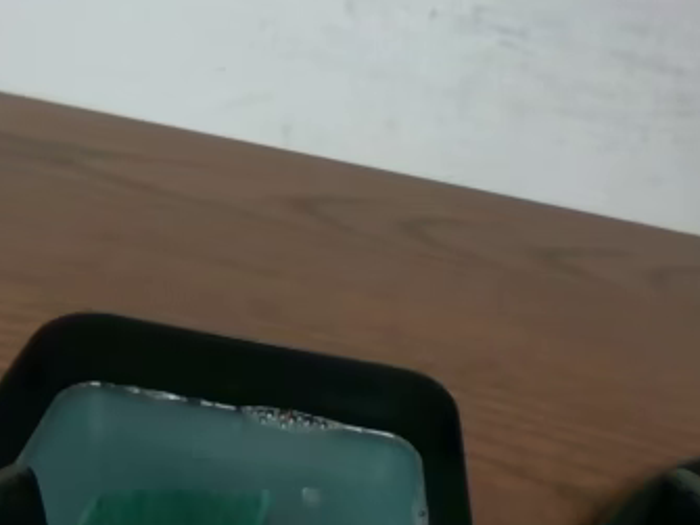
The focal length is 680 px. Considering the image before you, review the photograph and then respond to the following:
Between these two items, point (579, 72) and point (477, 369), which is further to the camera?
point (579, 72)

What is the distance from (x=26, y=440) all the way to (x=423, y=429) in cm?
17.5

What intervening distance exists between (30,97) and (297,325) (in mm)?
368

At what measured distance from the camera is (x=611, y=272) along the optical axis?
1.751ft

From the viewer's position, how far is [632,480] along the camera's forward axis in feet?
1.13

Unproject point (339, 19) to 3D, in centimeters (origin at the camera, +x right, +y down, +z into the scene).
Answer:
(-0.9, -19.4, 54.3)

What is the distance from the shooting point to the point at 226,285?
420mm

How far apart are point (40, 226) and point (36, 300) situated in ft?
0.26

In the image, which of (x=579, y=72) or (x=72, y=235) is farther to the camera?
(x=579, y=72)

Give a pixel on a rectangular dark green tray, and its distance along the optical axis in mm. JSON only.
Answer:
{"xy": [237, 358], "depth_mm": 316}

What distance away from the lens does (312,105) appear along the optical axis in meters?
0.58

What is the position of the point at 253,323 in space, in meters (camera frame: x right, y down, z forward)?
(-0.056, 0.035, 0.393)

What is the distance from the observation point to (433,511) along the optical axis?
0.29 metres

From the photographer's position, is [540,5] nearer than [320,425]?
No

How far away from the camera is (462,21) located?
53.8cm

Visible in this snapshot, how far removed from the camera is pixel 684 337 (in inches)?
18.64

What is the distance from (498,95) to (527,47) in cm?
4.4

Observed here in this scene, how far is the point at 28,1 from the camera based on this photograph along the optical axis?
0.55m
